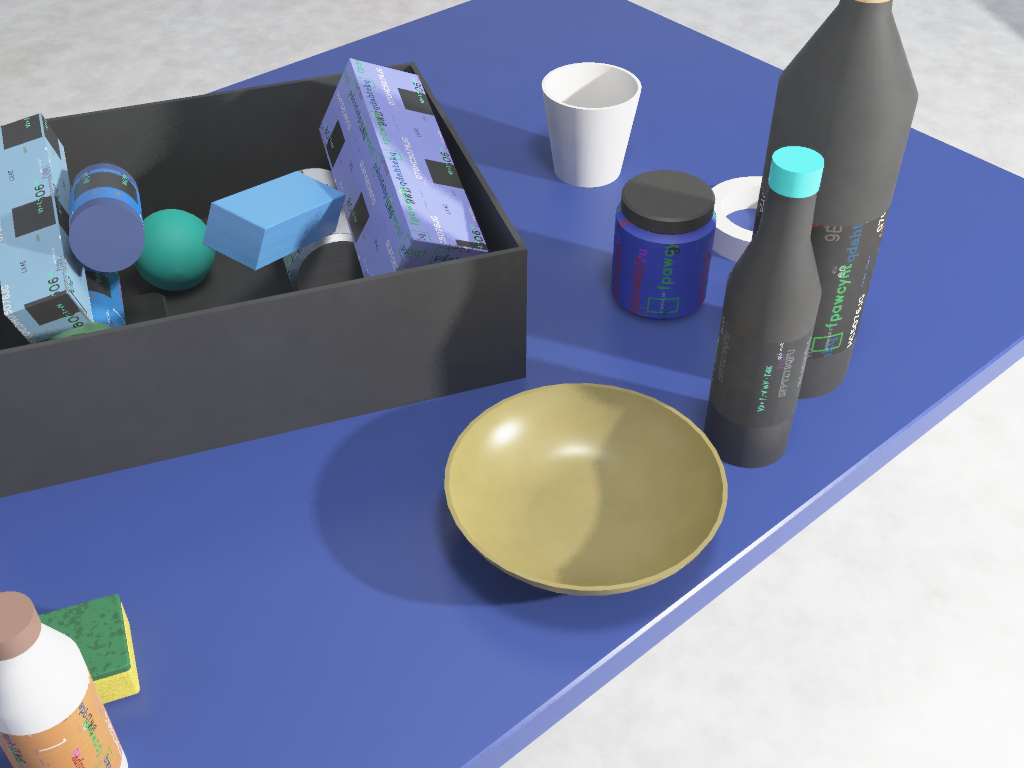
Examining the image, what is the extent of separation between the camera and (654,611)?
0.71 m

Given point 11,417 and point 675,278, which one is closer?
point 11,417

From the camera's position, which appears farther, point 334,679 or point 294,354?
point 294,354

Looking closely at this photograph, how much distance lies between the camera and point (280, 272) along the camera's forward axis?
972 millimetres

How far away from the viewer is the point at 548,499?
777 millimetres

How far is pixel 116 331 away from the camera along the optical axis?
72.9 cm

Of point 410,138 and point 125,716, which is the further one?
point 410,138

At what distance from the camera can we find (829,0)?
318.1 cm

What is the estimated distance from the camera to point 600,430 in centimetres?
80.9

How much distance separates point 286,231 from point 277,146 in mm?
234

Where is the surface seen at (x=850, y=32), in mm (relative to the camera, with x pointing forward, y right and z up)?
(692, 205, 213)

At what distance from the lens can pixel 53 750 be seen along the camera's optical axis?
56.5 centimetres

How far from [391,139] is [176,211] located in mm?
195

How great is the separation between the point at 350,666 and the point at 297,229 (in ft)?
1.04

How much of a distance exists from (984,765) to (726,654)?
348mm

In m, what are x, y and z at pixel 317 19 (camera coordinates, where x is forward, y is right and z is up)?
(3.092, -0.527, 0.987)

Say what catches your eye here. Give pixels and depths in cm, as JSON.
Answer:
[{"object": "block", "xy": [273, 219], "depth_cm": 79.0}, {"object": "cup", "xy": [589, 131], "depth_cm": 102.6}]

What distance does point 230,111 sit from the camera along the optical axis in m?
0.97
